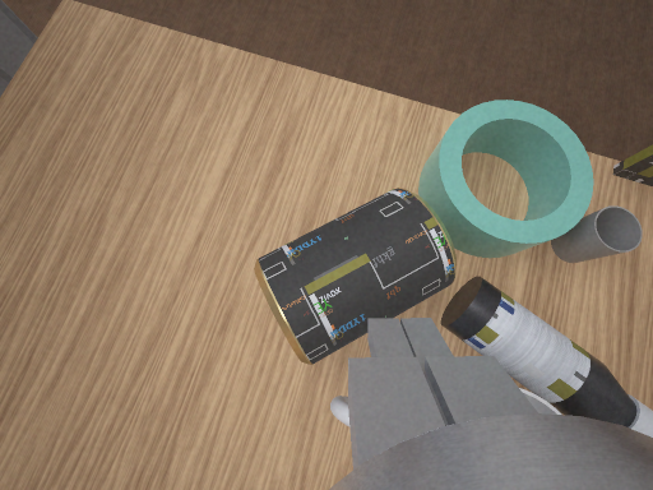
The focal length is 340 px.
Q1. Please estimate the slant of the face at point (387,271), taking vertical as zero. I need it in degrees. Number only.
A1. 73

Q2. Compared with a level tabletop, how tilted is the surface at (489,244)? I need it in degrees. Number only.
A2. 90

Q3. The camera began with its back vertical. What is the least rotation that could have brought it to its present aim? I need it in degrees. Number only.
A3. 76

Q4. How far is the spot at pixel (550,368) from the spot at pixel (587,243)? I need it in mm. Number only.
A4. 93

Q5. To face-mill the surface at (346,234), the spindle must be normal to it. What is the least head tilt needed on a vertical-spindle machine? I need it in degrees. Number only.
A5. 32

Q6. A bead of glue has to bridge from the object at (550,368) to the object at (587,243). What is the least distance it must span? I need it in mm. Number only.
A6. 61

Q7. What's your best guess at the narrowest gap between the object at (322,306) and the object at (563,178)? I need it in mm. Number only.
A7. 24

